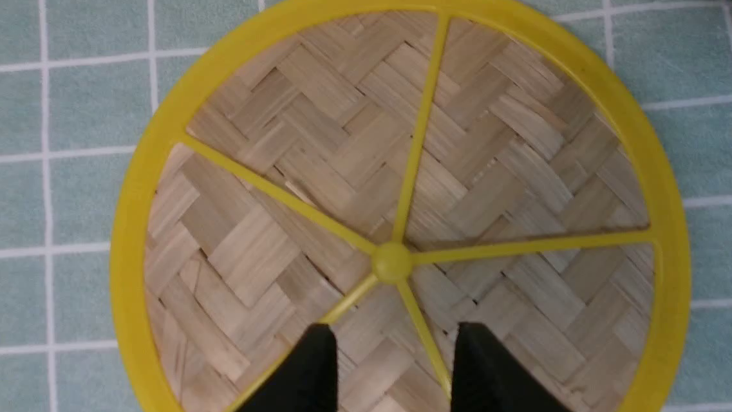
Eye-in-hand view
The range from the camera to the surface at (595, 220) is 21 cm.
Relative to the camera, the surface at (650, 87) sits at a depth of 24 cm.
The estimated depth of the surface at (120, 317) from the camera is 23 cm.
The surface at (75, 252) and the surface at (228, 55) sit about 10 cm from each other.
